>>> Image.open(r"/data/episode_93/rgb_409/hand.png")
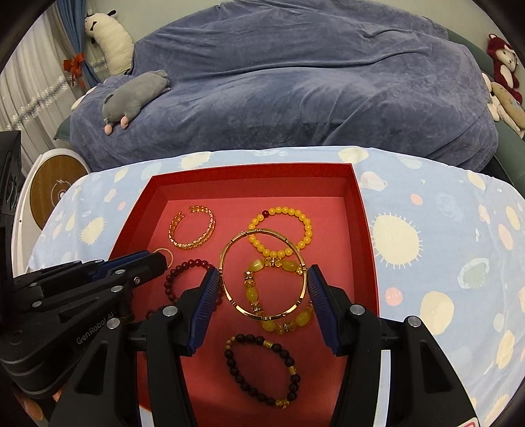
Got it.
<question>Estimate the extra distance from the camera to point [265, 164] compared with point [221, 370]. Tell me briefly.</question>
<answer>Roughly 6.8 centimeters.</answer>
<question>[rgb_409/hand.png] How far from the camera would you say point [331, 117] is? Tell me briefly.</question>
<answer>Close to 58.5 centimeters.</answer>
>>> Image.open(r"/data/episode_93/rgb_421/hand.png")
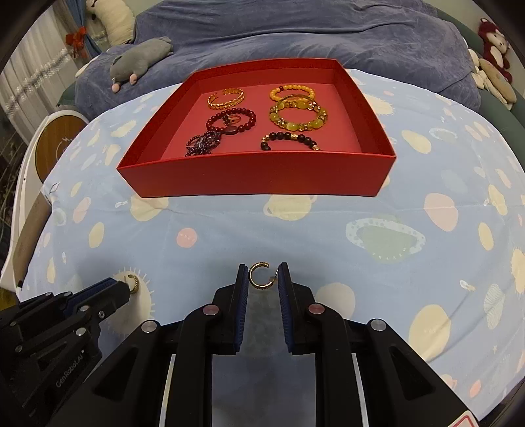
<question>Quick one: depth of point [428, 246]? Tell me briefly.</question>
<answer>Around 13.1 centimeters.</answer>
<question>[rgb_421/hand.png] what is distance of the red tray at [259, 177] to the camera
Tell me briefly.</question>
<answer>It's about 15.5 centimeters away.</answer>
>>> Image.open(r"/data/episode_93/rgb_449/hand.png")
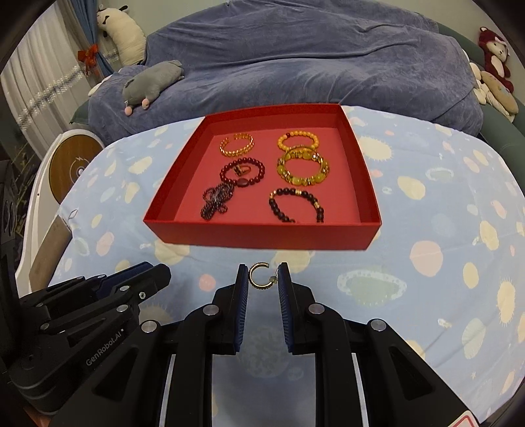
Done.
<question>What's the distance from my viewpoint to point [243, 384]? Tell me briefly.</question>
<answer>The camera is 13.8 centimeters from point [243, 384].</answer>
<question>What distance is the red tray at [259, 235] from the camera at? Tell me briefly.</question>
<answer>18.7 centimeters from the camera.</answer>
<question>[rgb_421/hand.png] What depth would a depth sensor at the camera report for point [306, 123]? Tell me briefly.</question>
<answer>20.9 centimeters from the camera.</answer>
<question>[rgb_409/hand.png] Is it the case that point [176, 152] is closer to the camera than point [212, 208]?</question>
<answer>nope</answer>
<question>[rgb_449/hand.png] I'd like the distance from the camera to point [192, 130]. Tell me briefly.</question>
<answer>Its depth is about 40.5 centimeters.</answer>
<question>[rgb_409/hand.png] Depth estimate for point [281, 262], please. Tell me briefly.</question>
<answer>It's 18.7 centimeters away.</answer>
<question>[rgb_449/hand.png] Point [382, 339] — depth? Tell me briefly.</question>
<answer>About 5.4 centimeters from the camera.</answer>
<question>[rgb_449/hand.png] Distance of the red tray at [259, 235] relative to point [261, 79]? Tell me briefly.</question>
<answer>Roughly 78.9 centimeters.</answer>
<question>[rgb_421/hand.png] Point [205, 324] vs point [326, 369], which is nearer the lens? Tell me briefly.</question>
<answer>Point [326, 369] is closest.</answer>
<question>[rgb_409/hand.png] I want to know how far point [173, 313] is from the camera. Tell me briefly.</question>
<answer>About 7.3 centimeters.</answer>
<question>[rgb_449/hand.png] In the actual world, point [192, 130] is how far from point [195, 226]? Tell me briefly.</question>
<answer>Just about 31.3 centimeters.</answer>
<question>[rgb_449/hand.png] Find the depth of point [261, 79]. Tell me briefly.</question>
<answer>70.0 centimeters.</answer>
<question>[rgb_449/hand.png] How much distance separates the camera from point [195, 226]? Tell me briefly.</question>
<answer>Close to 18.9 centimeters.</answer>
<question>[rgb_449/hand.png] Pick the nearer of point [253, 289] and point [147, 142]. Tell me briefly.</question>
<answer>Should be point [253, 289].</answer>
